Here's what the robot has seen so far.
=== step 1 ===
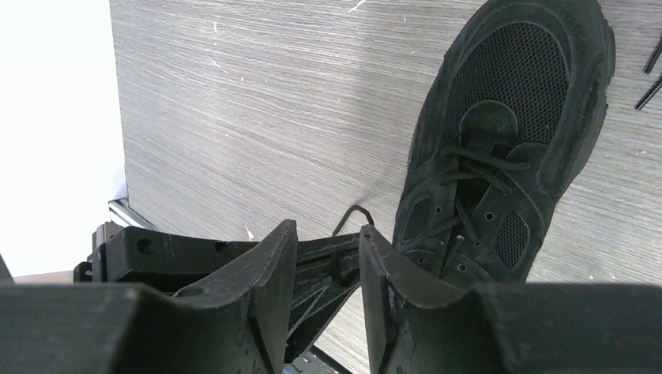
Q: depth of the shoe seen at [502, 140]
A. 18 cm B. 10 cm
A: A. 18 cm
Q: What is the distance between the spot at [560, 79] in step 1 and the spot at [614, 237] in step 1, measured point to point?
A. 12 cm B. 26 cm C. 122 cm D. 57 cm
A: A. 12 cm
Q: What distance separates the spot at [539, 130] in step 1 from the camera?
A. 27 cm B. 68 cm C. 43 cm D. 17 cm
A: D. 17 cm
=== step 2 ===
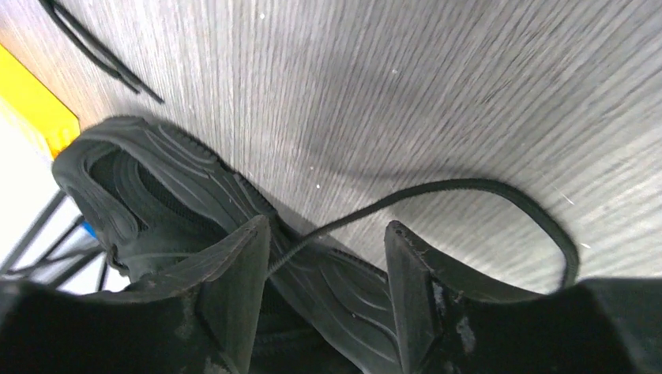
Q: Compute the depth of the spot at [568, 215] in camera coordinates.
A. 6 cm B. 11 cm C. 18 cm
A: B. 11 cm
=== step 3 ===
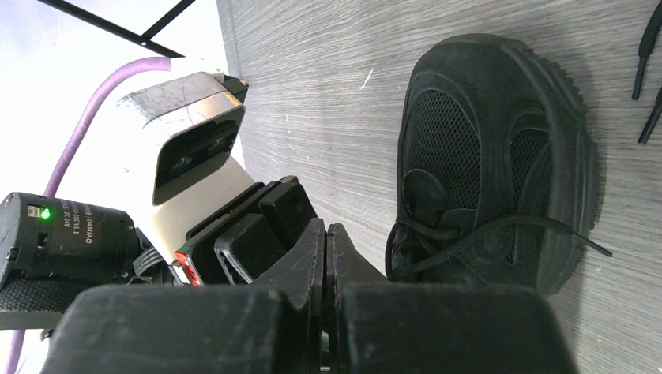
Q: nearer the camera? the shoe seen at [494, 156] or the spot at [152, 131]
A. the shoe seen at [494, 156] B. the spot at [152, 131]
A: B. the spot at [152, 131]
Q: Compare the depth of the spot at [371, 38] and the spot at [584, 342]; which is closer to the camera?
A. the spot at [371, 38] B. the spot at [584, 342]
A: B. the spot at [584, 342]
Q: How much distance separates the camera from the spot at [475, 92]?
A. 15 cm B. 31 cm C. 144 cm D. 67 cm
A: A. 15 cm
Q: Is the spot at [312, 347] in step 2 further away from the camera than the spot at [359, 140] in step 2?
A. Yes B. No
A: A. Yes
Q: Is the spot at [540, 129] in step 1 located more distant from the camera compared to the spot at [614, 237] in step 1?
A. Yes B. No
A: B. No
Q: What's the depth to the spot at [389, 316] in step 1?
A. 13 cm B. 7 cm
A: B. 7 cm
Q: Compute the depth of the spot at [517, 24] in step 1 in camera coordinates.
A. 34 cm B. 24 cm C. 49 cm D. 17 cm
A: D. 17 cm
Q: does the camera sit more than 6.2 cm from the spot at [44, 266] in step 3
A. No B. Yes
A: B. Yes
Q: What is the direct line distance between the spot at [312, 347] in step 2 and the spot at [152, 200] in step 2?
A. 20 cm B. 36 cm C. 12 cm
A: C. 12 cm
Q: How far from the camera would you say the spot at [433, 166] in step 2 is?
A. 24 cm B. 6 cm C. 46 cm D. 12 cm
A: D. 12 cm
